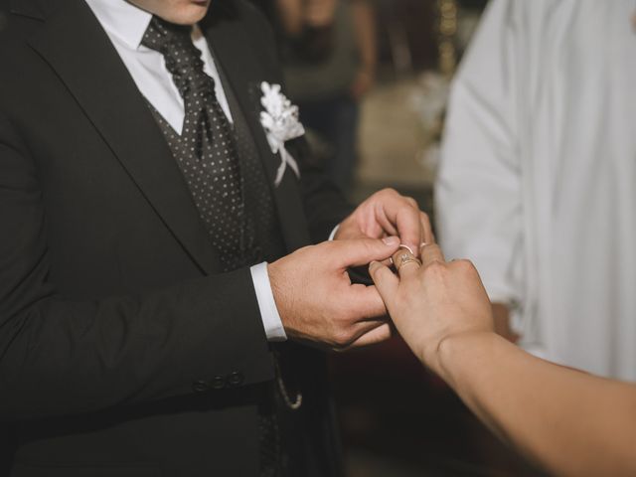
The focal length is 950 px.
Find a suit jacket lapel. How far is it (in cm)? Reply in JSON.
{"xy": [249, 101], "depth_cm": 108.1}
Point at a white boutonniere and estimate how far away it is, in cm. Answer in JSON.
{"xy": [280, 126], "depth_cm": 107.7}
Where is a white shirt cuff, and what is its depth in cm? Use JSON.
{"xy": [267, 303], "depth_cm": 93.1}
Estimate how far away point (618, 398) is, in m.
0.750
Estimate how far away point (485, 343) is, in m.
0.803
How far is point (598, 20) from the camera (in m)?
1.208
